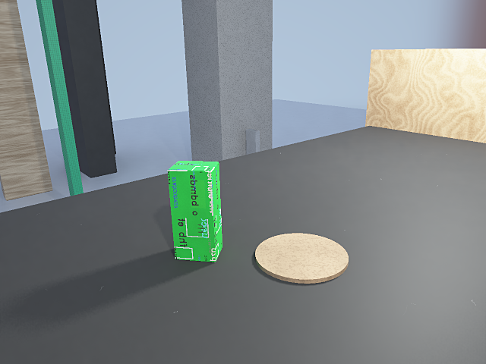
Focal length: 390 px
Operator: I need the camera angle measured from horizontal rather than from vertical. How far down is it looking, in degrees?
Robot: 19
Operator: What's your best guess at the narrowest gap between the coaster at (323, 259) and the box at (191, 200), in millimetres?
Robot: 36
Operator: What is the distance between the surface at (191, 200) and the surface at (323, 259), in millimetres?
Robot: 136
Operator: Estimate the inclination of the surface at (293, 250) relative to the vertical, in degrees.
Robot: 90
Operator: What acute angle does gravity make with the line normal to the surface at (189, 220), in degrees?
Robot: 90
